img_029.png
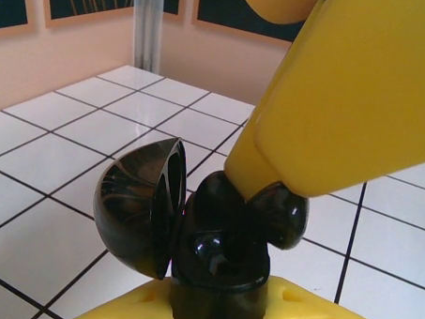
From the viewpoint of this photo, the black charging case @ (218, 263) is 7 cm away.
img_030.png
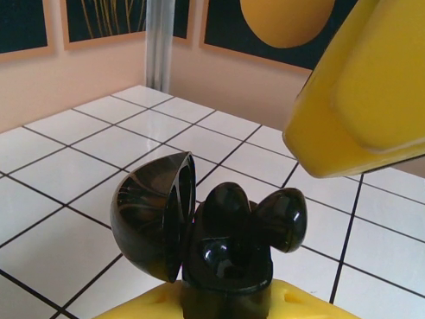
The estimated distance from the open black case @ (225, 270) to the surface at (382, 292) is 33 cm.
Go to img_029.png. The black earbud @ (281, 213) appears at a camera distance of 7 cm.
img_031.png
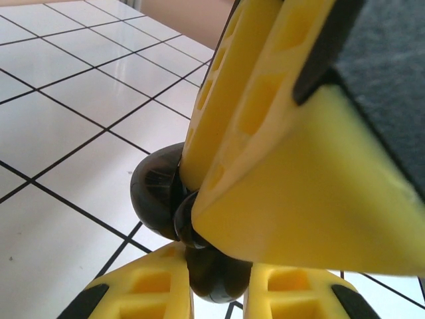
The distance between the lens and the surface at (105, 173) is 26 cm.
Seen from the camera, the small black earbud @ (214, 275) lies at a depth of 7 cm.
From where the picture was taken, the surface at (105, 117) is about 32 cm away.
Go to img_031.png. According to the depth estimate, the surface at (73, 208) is 22 cm from the camera.
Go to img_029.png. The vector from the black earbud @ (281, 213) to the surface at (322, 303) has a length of 2 cm.
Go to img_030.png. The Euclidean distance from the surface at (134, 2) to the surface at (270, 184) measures 46 cm.
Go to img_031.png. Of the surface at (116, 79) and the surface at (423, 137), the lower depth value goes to the surface at (423, 137).
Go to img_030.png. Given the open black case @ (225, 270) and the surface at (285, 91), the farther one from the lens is the surface at (285, 91).
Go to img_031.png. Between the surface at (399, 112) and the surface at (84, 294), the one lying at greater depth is the surface at (84, 294).
